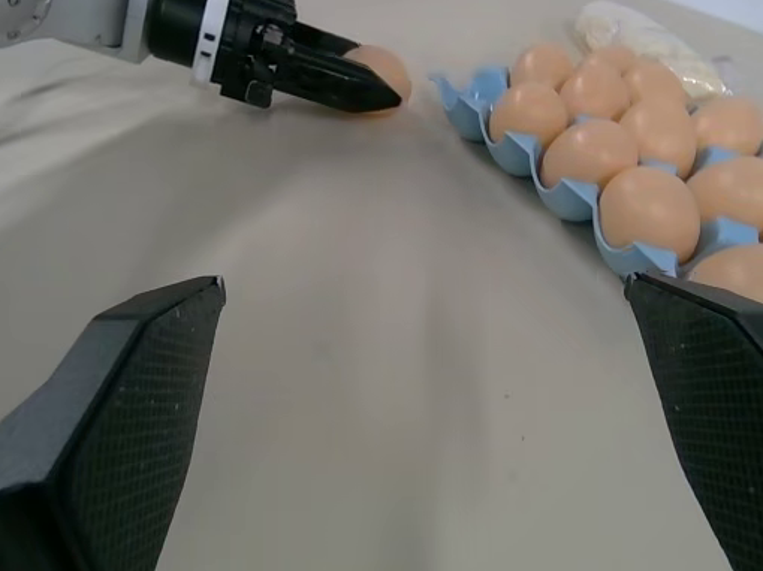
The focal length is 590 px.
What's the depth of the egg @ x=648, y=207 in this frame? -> 27.4 cm
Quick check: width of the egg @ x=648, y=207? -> 4.5 cm
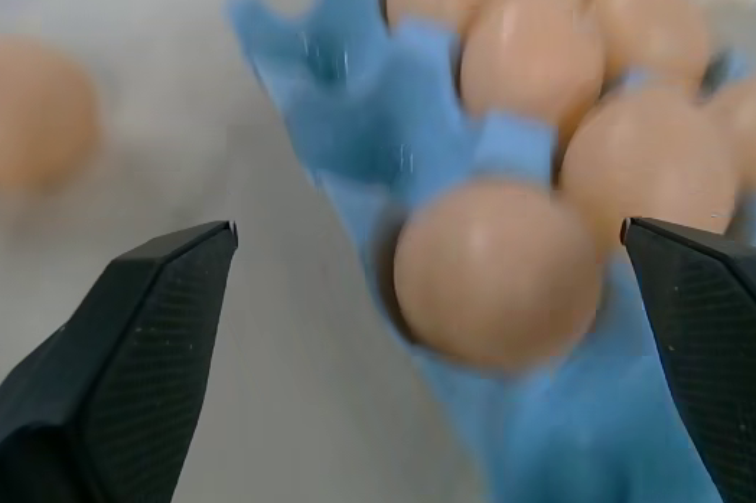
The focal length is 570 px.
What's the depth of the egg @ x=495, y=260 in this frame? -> 10.3 cm
